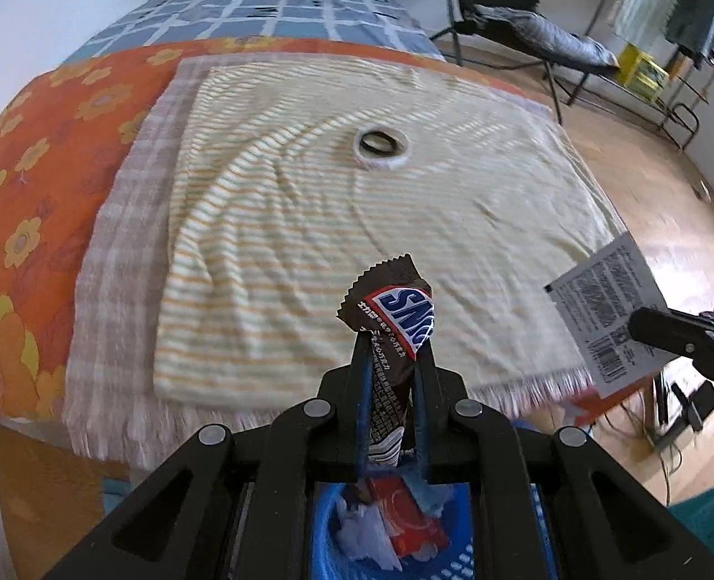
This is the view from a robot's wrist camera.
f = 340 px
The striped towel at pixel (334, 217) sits 28.7 centimeters from the camera.
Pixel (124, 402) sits 18.9 centimeters from the camera.
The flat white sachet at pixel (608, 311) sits 14.7 centimeters from the camera.
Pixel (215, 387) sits 20.5 centimeters from the camera.
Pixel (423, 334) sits 11.4 centimeters from the camera.
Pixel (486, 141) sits 39.6 centimeters from the camera.
